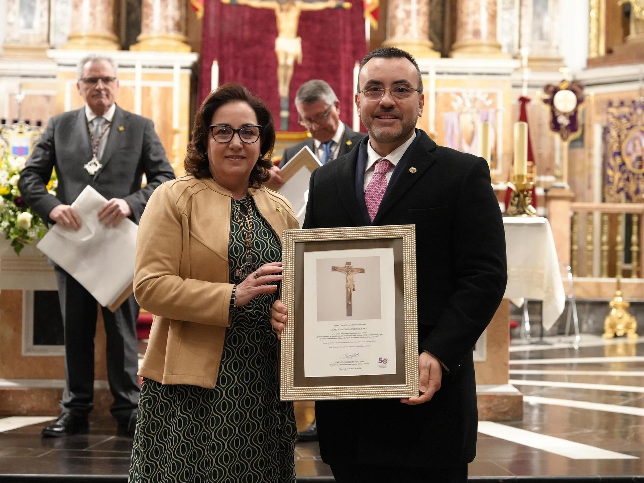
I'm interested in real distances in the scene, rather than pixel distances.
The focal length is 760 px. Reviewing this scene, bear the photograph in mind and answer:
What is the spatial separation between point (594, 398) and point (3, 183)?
4114 mm

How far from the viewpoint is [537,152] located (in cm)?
1240

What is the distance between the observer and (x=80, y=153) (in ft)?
13.6

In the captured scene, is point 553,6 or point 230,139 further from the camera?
point 553,6

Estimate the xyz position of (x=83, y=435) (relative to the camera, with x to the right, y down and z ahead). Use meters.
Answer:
(-1.25, 1.02, 4.00)

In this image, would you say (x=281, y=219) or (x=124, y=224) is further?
(x=124, y=224)

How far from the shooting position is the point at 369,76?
6.64ft

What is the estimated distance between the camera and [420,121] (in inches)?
434

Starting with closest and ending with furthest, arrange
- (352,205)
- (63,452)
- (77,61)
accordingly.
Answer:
(352,205) < (63,452) < (77,61)

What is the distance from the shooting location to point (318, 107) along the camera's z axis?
13.2 ft

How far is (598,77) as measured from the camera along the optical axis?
12.3 meters

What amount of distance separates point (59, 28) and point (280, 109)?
4.04 m

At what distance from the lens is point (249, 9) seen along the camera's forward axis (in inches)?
466

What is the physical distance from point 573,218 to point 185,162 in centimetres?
848

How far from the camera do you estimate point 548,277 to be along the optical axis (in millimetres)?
4614

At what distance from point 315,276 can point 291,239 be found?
11 centimetres

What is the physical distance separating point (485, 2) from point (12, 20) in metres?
7.57

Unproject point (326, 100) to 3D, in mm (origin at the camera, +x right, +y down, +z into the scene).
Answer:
(23, -745, 4023)

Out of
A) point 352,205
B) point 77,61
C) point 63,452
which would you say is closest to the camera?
point 352,205

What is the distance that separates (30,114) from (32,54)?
1.01 meters

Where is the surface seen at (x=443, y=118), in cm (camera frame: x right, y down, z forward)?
(179, -181, 1119)

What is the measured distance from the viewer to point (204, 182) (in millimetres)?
2265

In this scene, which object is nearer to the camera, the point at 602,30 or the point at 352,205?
the point at 352,205
